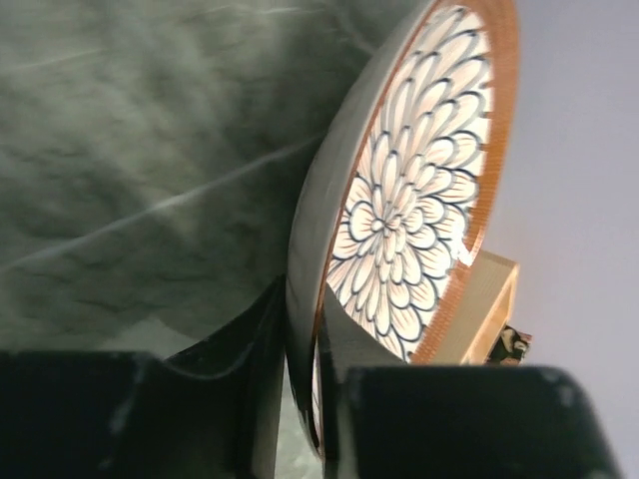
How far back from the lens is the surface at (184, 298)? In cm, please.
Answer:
Roughly 13.3 cm.
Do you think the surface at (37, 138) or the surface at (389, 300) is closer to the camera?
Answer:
The surface at (37, 138) is closest.
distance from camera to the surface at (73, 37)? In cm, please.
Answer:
I'd say 8.4 cm.
